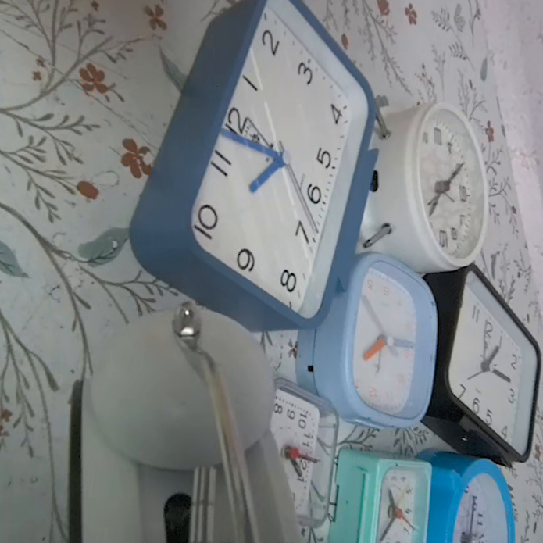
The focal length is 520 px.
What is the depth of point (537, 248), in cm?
57.4
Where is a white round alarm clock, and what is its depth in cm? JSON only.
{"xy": [427, 198], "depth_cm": 33.6}
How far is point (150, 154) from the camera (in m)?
0.253
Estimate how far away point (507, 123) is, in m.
0.546
